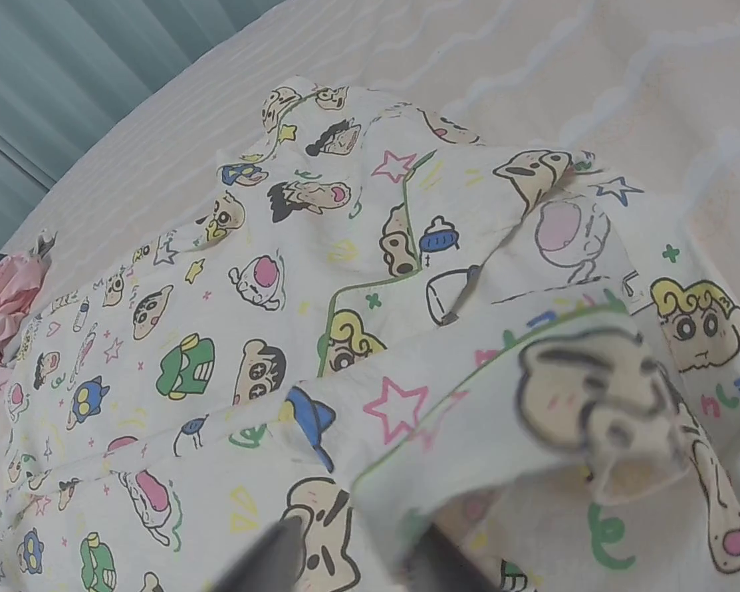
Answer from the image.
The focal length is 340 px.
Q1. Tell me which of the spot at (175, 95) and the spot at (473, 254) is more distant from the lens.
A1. the spot at (175, 95)

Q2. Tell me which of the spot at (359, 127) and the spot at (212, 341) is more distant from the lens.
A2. the spot at (359, 127)

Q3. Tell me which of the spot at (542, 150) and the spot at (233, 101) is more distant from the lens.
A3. the spot at (233, 101)

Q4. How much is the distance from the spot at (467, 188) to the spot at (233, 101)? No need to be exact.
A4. ~449mm

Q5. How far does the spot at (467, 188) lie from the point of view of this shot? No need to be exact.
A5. ~162mm

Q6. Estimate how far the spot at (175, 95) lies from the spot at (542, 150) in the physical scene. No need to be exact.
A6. ~846mm

